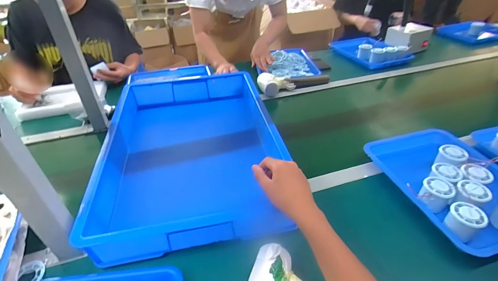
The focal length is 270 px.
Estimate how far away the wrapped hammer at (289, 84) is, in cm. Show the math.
Edge pixels: (256, 79), (328, 82)
Actual span across the line of sight ≈ 27.5 cm
Apparent span = sqrt((328 - 256)^2 + (82 - 79)^2) = 72 px
Distance = focal length * actual span / apparent span = 270 * 27.5 / 72 = 103.1 cm
